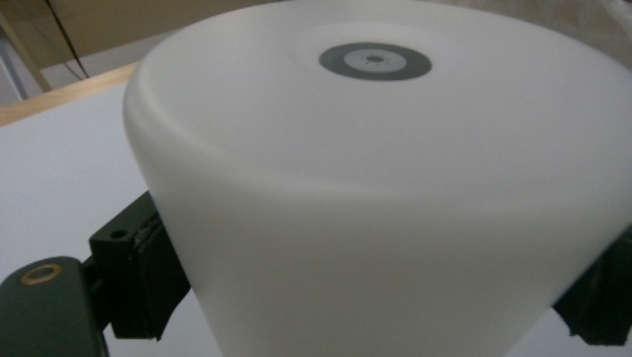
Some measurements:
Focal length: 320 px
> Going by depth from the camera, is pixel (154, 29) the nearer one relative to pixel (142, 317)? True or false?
false
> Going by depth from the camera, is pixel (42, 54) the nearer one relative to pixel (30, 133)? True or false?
false
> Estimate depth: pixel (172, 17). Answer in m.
1.27 m
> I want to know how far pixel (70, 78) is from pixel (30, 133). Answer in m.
1.31 m
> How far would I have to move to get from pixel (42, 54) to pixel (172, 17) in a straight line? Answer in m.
0.48 m
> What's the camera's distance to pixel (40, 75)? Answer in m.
1.23 m
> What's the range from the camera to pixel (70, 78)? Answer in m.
1.28 m
